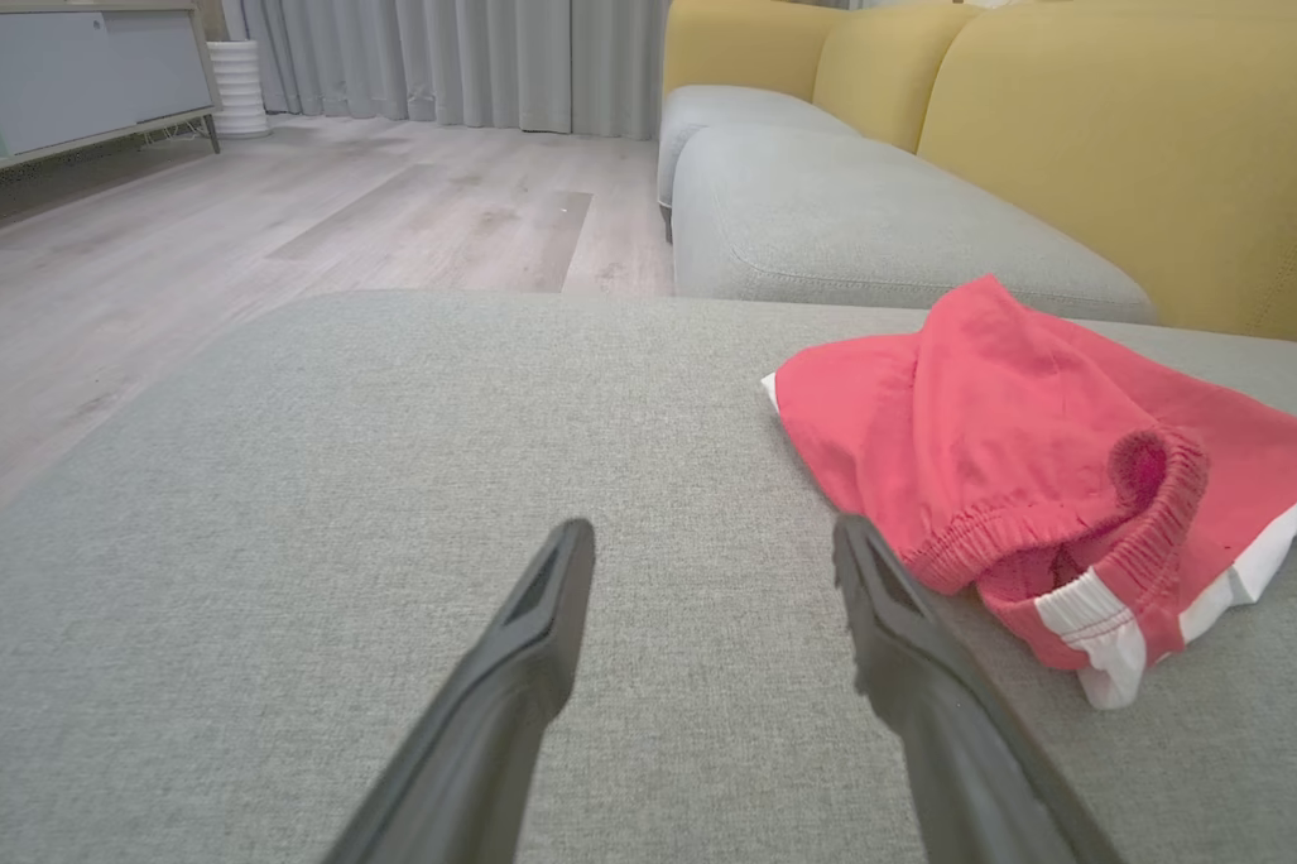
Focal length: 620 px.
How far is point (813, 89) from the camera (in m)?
2.578
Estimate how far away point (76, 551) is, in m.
0.230
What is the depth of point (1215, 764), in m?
0.199
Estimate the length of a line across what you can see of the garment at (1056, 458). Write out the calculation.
True size ≈ 19.9 cm
Endpoints: (884, 336), (1254, 600)
Apparent size = √((1254 − 884)² + (600 − 336)²) = 455 px
